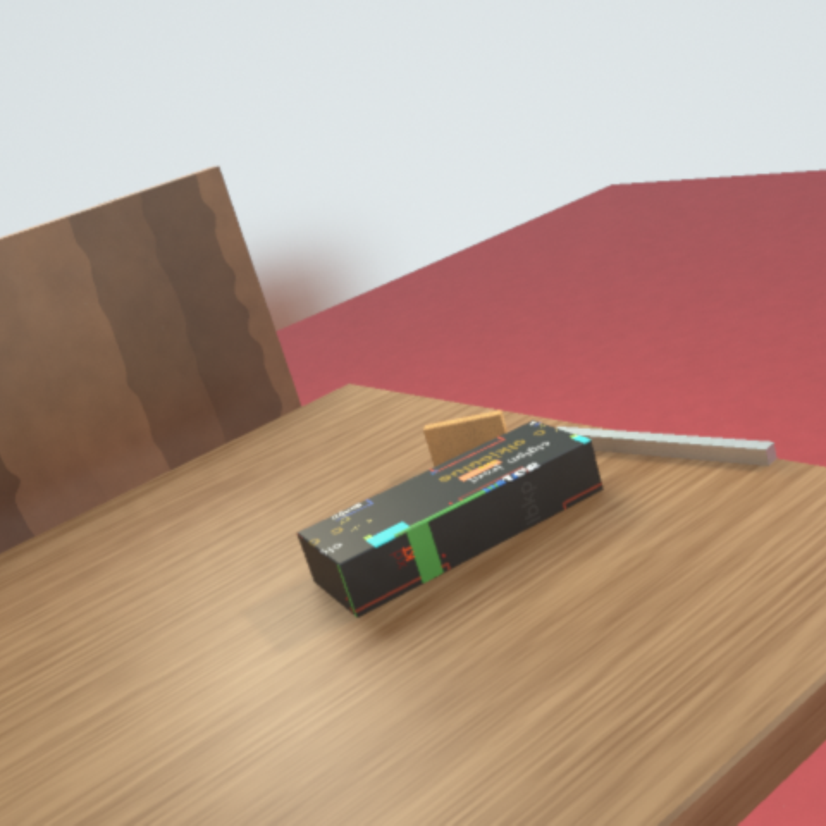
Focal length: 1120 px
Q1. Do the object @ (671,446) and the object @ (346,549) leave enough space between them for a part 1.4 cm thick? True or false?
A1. True.

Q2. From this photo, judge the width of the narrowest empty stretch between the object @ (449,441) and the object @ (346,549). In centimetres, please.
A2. ~4.2 cm.

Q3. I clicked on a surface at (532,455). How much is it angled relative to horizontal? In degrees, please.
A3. ~0 degrees.

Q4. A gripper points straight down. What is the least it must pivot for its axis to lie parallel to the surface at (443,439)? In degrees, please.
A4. ~0 degrees.

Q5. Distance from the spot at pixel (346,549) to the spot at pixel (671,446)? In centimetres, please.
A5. ~22.1 cm.

